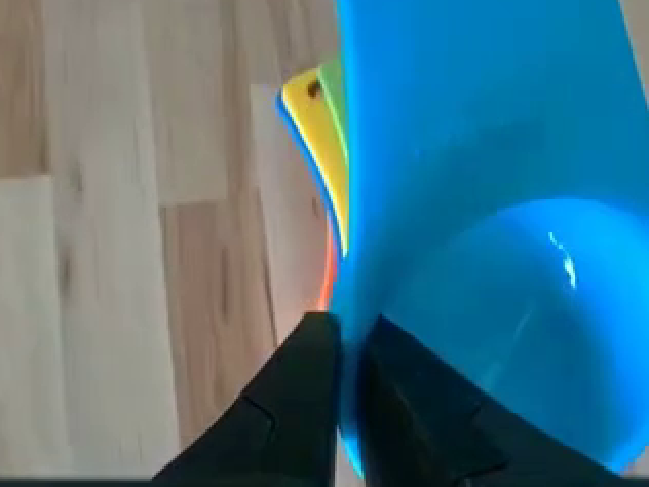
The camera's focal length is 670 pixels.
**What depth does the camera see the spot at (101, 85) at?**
The spot at (101, 85) sits about 28.7 centimeters away.

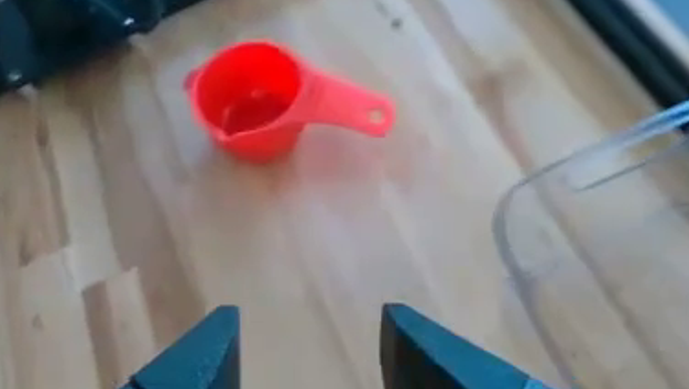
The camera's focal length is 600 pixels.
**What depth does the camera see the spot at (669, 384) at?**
The spot at (669, 384) sits about 33.9 centimeters away.

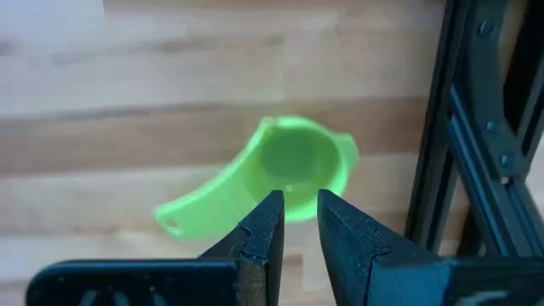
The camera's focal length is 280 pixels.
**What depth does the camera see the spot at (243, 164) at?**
The spot at (243, 164) sits about 16.5 centimeters away.

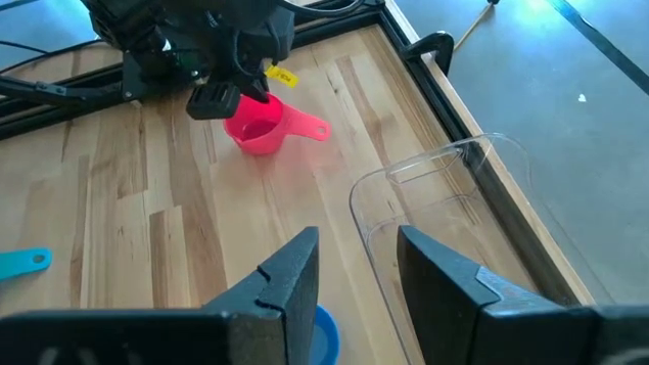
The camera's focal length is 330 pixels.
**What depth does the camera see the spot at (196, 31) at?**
The spot at (196, 31) sits about 32.2 centimeters away.

